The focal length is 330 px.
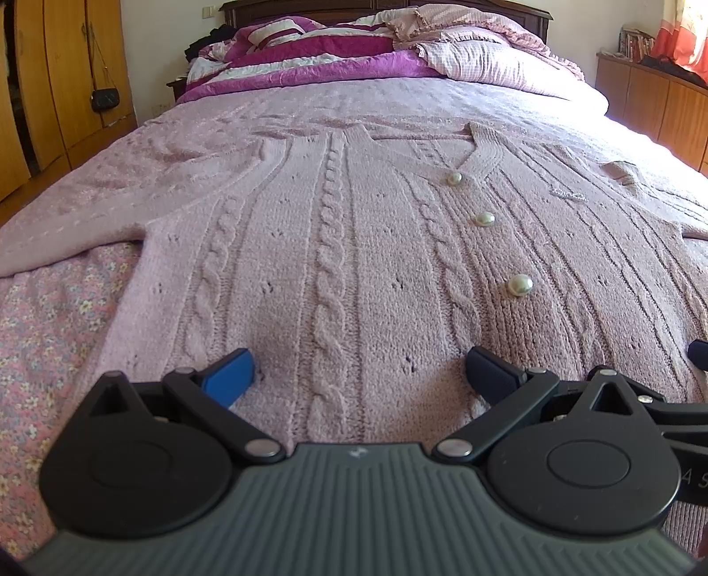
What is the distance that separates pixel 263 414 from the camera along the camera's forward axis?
0.122 meters

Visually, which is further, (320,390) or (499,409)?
(320,390)

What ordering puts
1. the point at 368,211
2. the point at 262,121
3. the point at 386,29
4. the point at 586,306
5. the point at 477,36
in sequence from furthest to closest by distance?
the point at 386,29 > the point at 477,36 > the point at 262,121 > the point at 368,211 > the point at 586,306

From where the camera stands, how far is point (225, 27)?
61.90 inches

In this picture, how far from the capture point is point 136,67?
174.4 centimetres

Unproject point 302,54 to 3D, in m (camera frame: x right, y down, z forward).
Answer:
(-0.275, -1.066, 1.347)

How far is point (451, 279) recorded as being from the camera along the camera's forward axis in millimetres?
178

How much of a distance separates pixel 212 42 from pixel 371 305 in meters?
2.230

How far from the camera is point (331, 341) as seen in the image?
0.145m

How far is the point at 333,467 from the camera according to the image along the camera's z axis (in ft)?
0.181

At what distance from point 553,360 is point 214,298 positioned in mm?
176

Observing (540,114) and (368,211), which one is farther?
(540,114)

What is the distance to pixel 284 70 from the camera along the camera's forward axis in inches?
41.96

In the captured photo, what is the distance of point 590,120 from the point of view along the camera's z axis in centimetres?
74.7

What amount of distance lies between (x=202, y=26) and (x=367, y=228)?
2436 mm

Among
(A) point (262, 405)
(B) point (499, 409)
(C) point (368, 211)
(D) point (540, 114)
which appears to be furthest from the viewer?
(D) point (540, 114)

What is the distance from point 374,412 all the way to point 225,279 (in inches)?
4.32

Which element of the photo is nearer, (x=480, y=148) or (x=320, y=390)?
(x=320, y=390)

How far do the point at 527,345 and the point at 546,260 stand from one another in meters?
0.073

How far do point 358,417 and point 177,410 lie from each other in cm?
6.9

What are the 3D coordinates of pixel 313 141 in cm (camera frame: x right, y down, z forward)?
(-5.4, -15.5, 36.9)

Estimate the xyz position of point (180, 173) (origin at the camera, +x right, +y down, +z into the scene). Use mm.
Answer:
(-196, -108, 313)

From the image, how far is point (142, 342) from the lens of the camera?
0.453ft
